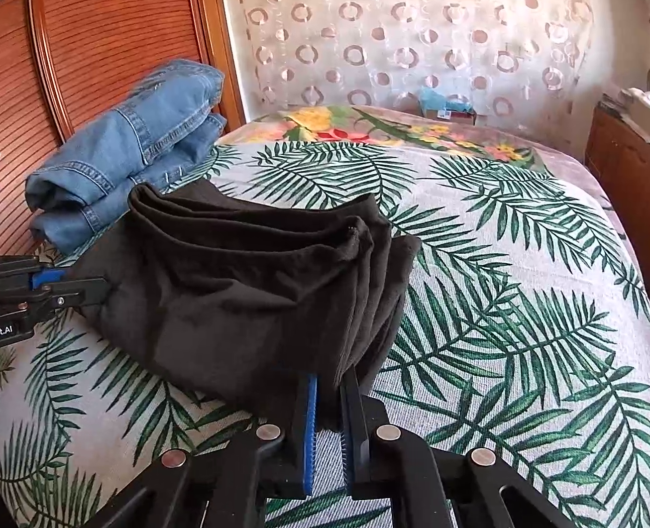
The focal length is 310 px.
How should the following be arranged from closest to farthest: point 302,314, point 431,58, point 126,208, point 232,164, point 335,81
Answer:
point 302,314 → point 126,208 → point 232,164 → point 431,58 → point 335,81

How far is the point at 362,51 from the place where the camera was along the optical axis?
5.164 feet

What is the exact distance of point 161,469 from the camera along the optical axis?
5.5cm

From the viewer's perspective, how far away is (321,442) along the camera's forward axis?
0.115 m

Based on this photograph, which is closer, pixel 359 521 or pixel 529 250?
pixel 359 521

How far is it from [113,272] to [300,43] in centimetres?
206.5

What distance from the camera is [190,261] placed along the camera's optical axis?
16.7cm

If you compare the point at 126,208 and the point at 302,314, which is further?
the point at 126,208

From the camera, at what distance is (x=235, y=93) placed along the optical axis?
1.904 metres

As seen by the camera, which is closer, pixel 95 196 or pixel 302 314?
pixel 302 314

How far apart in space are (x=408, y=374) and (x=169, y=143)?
331 mm

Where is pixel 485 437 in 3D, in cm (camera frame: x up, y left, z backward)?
(-7.4, -7.1, -10.7)

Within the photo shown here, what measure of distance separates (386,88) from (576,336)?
76.45 inches

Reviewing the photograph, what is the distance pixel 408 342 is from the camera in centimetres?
14.9

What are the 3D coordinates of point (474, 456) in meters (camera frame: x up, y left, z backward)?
(-0.047, -0.038, -0.061)

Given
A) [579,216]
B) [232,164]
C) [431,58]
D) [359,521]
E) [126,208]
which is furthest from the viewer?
[431,58]

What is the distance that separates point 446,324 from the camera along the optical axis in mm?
155

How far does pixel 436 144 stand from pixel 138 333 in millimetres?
1093

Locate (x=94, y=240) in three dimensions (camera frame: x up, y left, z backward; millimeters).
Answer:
(34, 252, -272)

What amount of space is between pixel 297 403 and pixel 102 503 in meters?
0.125

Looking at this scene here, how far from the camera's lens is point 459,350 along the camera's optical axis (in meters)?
0.142

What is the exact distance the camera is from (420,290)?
0.571ft

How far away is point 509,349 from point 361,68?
1.986 m
